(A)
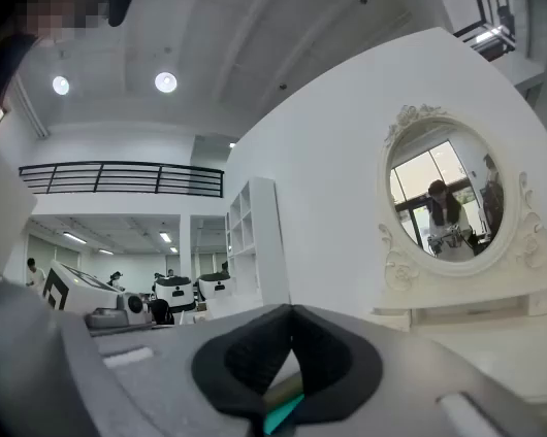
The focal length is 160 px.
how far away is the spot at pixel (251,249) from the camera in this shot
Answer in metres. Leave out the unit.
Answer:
1.37
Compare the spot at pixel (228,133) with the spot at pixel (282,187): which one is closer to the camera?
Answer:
spot at pixel (282,187)
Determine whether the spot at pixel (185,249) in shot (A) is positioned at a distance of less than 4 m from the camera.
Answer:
Yes
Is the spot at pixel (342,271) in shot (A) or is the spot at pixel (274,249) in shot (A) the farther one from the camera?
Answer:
spot at pixel (274,249) in shot (A)
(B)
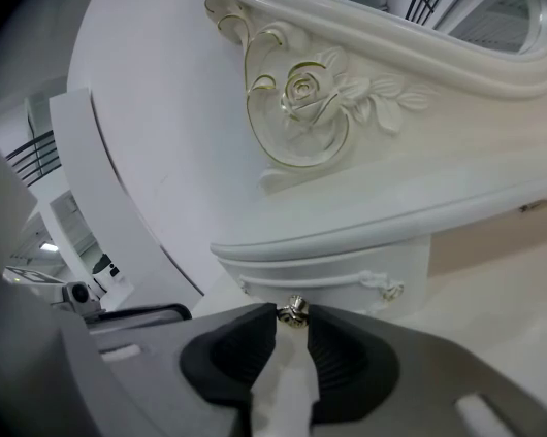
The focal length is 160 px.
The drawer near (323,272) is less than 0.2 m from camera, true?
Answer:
Yes
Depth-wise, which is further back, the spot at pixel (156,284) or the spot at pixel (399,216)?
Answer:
spot at pixel (156,284)
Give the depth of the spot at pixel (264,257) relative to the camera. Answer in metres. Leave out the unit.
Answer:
0.10
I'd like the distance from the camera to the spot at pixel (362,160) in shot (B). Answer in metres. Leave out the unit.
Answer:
0.16
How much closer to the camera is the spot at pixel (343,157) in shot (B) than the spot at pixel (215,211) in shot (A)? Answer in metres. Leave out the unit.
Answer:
3.31
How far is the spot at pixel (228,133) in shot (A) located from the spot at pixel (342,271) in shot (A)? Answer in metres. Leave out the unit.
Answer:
4.72
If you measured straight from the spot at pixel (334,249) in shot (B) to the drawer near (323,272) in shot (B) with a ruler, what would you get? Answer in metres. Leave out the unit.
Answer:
0.03
